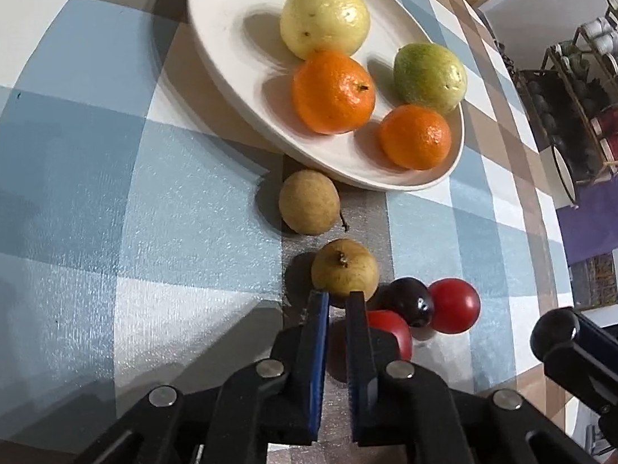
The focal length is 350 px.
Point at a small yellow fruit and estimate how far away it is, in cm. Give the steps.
Location: (309, 200)
Edges: (309, 170), (309, 234)
Size in pixels = 234 - 170 = 64 px
True size ≈ 2.5 cm
Depth = focal length * true size / size in pixels = 350 * 2.5 / 64 = 13.7 cm
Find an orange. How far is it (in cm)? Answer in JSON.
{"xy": [331, 88], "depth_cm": 14.6}
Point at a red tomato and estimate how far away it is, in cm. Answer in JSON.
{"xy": [456, 301], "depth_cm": 16.2}
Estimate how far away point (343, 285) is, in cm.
13.1
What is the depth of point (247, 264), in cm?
13.2
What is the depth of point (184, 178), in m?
0.127
